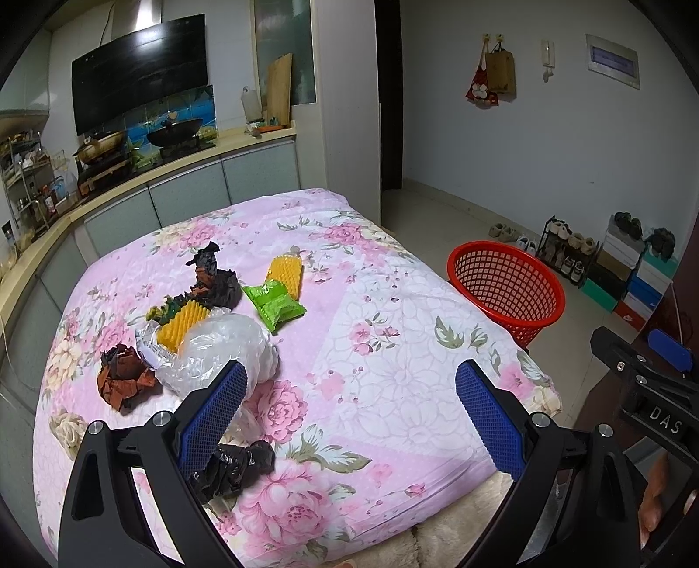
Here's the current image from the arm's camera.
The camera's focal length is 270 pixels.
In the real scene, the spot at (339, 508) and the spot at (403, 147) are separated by 2.756m, point to point.
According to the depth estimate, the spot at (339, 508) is 0.150m from the camera.
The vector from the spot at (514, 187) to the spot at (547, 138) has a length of 0.503m.
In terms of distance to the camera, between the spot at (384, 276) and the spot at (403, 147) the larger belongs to the spot at (403, 147).
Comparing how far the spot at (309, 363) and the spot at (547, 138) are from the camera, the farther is the spot at (547, 138).
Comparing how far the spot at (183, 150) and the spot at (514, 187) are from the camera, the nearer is the spot at (183, 150).
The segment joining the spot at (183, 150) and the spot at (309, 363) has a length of 1.404m.
